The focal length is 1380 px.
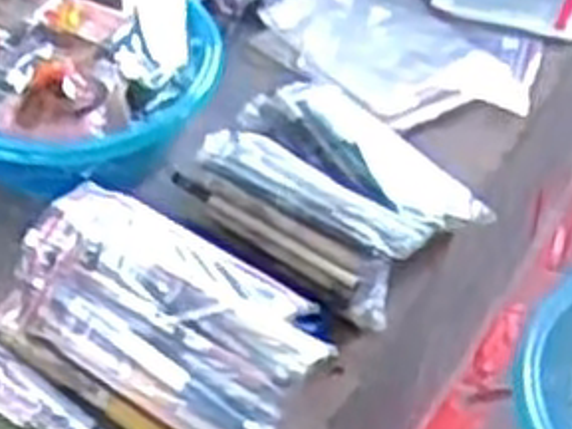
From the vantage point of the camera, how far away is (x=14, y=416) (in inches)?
30.19

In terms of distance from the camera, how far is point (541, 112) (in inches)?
43.55

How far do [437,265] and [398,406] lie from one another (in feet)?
0.378

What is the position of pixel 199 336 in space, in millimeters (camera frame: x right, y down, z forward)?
(-48, 69, 774)

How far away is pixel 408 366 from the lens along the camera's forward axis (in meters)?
0.997

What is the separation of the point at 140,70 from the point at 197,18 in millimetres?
94

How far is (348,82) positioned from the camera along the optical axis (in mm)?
1078

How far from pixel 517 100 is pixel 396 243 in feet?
0.817

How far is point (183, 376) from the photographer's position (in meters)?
0.764

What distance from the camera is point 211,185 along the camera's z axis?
0.947 meters

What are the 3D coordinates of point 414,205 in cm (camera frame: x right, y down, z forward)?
(8.6, -0.6, 96.1)

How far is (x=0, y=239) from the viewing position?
96.0 cm

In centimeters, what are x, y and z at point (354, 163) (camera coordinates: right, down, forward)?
(4.7, -3.5, 97.3)

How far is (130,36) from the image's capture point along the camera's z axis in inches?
40.75

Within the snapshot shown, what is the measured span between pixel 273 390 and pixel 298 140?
9.90 inches

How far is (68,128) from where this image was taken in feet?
3.152
